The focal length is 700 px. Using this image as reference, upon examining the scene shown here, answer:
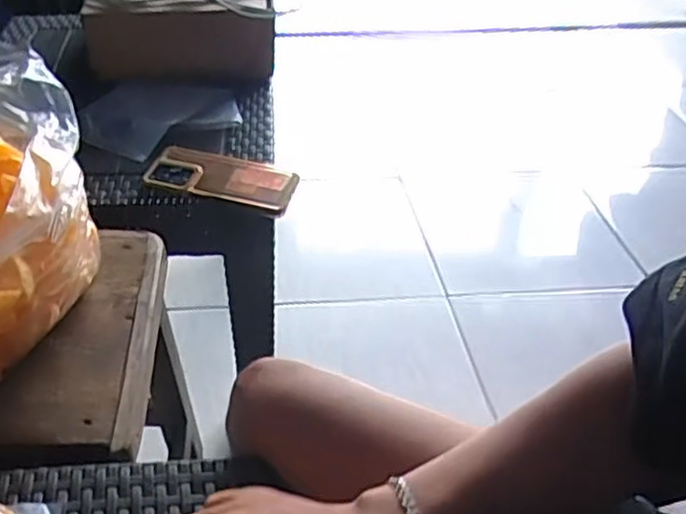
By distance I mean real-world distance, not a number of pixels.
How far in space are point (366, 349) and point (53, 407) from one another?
30.16 inches

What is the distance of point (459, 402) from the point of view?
48.75 inches

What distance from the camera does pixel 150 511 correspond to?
0.495 meters

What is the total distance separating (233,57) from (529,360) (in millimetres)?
719

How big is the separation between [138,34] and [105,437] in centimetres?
61.6

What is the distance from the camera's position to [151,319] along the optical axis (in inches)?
25.43

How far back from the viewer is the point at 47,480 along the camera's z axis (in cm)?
50.3

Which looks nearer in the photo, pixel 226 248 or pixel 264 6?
pixel 226 248

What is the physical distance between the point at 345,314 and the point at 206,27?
1.899 ft

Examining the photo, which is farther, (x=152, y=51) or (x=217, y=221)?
(x=152, y=51)

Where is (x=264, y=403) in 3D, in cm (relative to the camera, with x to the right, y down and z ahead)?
(-6.1, 11.3, 54.1)

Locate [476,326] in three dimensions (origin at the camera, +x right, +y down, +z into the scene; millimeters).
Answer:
(236, 126, 1314)

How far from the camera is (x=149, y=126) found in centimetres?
86.3

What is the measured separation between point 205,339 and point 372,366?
29.5cm

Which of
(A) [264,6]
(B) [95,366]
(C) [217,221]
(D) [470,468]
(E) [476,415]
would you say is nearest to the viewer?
(D) [470,468]

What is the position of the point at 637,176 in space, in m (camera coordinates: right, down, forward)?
(0.852, -0.235, 2.189)

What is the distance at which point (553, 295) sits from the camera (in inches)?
53.78

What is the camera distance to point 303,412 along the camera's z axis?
0.541m

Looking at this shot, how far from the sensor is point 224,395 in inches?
44.13

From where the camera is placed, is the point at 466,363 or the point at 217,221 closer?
the point at 217,221

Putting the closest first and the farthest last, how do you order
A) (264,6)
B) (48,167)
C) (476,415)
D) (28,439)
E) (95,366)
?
(48,167) < (28,439) < (95,366) < (264,6) < (476,415)

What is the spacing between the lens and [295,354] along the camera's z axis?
1.236m

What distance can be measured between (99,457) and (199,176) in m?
0.369
